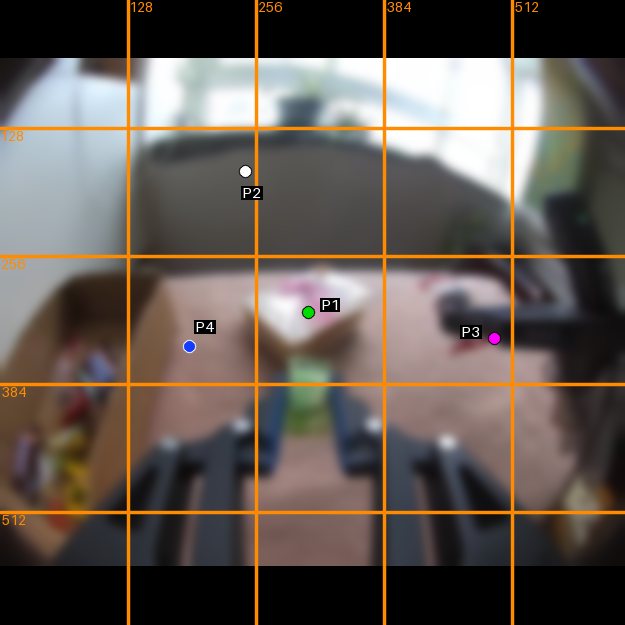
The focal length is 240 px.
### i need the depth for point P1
approx. 210 mm

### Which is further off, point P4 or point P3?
point P4

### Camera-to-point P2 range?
approx. 557 mm

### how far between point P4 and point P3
approx. 260 mm

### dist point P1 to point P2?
approx. 555 mm

